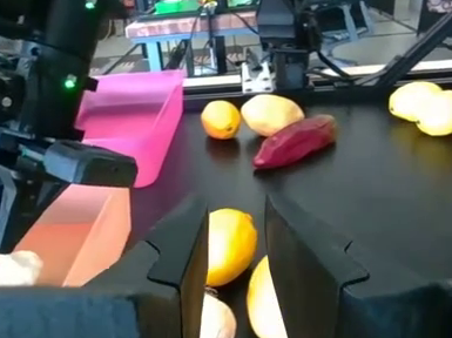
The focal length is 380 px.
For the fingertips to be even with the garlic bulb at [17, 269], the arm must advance 151 mm.
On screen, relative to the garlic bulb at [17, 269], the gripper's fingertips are higher.
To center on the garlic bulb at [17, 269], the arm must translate left.
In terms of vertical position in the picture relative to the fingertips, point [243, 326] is further down.
